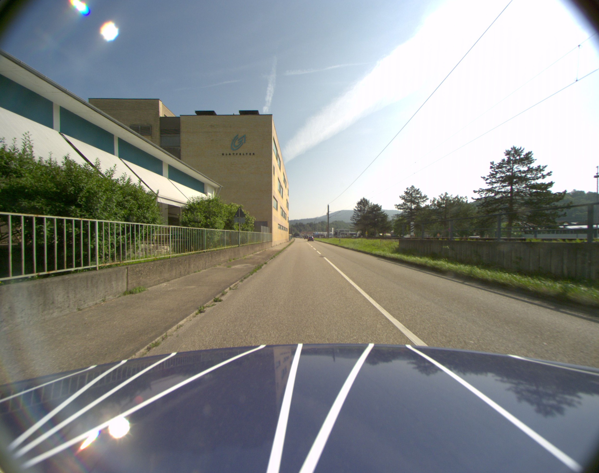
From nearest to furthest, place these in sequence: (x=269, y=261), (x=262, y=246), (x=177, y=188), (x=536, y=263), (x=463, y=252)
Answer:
(x=536, y=263) → (x=463, y=252) → (x=269, y=261) → (x=177, y=188) → (x=262, y=246)

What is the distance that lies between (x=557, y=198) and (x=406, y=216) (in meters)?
24.3

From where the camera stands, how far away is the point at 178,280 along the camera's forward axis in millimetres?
7330

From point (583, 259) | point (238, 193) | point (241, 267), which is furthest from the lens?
point (238, 193)

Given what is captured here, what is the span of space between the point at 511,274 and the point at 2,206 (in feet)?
43.2

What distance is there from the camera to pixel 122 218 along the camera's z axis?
5693 mm

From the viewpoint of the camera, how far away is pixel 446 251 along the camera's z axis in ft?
31.7

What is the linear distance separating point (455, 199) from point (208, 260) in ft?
134

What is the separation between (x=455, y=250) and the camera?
31.1 feet

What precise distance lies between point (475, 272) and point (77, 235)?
12.1 metres

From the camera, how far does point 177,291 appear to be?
6240 mm

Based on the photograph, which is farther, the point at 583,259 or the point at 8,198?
the point at 583,259

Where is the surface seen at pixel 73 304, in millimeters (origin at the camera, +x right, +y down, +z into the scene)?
(-4282, 1243, 3959)

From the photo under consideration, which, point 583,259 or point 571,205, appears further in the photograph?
point 571,205

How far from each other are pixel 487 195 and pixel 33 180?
37.4 meters

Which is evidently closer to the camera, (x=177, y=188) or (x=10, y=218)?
(x=10, y=218)

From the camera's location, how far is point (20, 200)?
13.9 ft

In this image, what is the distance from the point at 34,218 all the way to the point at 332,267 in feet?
33.5

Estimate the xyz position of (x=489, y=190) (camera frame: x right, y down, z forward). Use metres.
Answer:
(23.45, -6.01, 26.08)

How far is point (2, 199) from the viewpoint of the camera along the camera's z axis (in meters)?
4.06

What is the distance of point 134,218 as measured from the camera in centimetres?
647

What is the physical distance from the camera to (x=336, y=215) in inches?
2300

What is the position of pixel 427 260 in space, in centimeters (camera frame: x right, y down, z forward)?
(661, 114, 1098)
